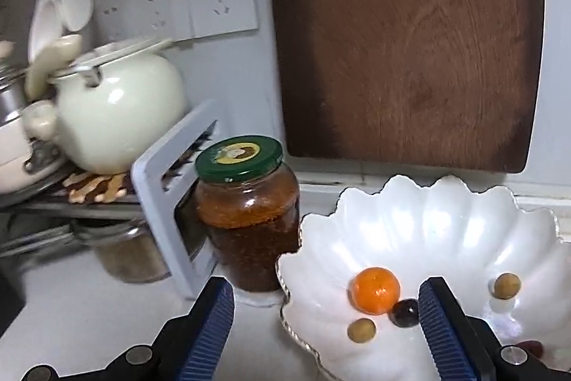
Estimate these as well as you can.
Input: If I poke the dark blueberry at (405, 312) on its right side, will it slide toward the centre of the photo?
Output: yes
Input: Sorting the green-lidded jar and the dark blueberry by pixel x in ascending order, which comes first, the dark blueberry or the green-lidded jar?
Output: the green-lidded jar
